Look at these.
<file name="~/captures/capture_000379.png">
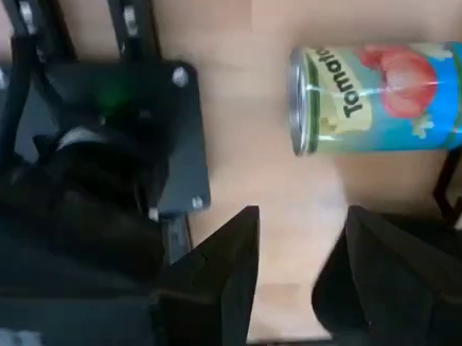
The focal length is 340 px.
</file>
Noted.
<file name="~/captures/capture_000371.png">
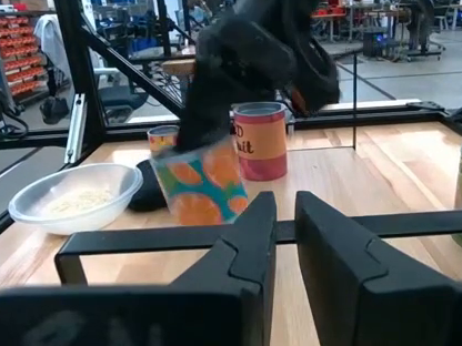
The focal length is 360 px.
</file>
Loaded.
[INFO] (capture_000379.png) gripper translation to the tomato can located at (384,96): 50 mm right, then 24 mm up, then 86 mm forward
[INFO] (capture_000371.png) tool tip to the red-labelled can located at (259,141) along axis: 311 mm
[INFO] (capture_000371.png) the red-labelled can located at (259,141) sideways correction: 6 mm left
